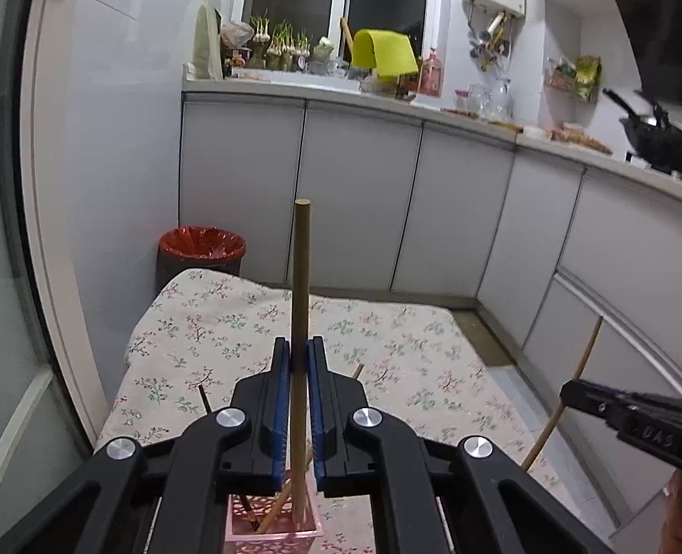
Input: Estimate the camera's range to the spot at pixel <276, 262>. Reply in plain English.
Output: Roughly 1238 millimeters from the viewpoint.
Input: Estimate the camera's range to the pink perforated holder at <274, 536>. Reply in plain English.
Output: Roughly 214 millimeters from the viewpoint.
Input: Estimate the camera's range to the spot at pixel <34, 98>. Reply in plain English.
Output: Roughly 177 millimeters from the viewpoint.
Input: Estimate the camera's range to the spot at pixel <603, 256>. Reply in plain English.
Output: Roughly 782 millimeters from the viewpoint.
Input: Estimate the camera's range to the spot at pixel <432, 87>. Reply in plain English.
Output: Roughly 1561 millimeters from the viewpoint.
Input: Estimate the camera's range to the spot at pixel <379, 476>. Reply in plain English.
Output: Roughly 67 millimeters from the viewpoint.
